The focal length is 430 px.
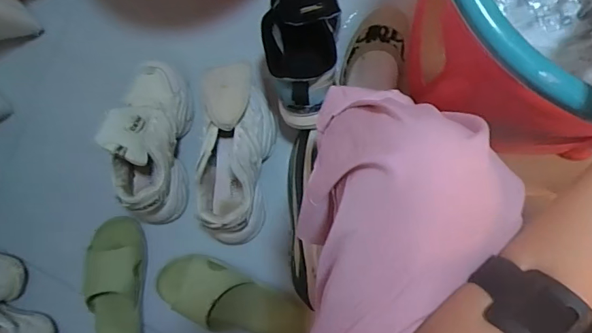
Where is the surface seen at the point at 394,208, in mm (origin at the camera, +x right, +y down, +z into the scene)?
(53, 23, 234)

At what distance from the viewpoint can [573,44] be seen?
385 mm

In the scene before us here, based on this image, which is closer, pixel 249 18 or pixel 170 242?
pixel 170 242

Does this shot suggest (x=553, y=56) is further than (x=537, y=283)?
Yes

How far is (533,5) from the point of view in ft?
1.27

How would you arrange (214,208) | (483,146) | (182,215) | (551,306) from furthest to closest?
(182,215)
(214,208)
(483,146)
(551,306)

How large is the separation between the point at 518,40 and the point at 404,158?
14.8 cm

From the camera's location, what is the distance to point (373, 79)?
1.998 feet

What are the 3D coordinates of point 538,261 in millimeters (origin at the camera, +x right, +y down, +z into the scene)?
(120, 47, 213)

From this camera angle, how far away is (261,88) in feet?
2.21

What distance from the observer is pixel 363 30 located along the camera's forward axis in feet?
2.14

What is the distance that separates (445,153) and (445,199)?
25 mm

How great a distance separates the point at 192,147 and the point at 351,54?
29.5 cm

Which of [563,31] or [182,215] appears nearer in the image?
[563,31]

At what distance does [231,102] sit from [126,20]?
337 millimetres

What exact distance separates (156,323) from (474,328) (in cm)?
62.7

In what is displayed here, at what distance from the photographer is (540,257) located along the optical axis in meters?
0.21

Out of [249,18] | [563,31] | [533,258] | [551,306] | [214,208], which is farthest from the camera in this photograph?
[249,18]

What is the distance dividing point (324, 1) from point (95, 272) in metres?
0.51

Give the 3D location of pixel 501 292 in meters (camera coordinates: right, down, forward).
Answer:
(0.100, 0.062, 0.210)

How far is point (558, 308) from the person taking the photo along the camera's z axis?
0.636 ft

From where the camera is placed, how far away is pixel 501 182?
0.24 meters

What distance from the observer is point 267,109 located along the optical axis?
2.225ft
